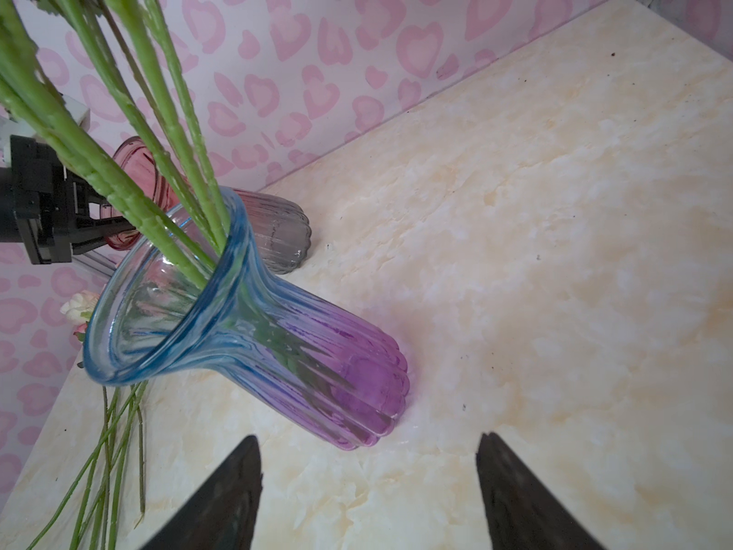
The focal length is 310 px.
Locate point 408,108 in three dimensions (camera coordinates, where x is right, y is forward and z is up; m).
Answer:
(0.075, 0.548, 0.277)

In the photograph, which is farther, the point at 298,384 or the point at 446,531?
the point at 446,531

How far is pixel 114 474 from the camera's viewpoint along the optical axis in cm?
43.0

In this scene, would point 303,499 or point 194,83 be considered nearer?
point 303,499

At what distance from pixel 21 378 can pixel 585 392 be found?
98.1 cm

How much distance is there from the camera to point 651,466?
193 millimetres

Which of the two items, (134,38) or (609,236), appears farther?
(609,236)

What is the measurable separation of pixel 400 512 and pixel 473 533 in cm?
5.6

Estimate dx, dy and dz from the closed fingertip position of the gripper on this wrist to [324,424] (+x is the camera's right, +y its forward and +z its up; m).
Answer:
(-0.030, 0.132, -0.052)

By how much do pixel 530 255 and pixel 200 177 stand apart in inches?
11.29

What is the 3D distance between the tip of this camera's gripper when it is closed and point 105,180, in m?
0.125

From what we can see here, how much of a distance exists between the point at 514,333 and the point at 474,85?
1.212 feet

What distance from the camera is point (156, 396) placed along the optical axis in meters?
0.468

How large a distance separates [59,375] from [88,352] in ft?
2.652

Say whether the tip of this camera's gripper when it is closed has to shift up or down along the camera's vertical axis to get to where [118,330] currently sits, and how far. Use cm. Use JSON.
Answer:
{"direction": "up", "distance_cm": 2.4}

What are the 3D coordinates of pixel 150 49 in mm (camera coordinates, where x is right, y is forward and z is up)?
(-60, 87, 59)

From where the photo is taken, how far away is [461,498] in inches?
9.13

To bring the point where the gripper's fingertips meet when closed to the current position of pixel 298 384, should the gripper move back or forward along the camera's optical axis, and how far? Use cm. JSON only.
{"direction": "forward", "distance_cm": 10.0}

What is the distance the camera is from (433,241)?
1.179 ft

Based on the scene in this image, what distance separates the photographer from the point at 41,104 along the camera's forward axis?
8.9cm

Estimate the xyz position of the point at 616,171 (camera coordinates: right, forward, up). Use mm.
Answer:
(242, 297, 94)

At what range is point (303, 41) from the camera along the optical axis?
47.1 cm

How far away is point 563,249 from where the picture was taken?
0.285m

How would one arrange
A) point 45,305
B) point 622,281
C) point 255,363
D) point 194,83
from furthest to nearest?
1. point 45,305
2. point 194,83
3. point 622,281
4. point 255,363

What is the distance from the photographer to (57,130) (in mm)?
95

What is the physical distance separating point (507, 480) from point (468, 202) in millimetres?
328

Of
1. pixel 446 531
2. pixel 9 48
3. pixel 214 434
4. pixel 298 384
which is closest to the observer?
pixel 9 48
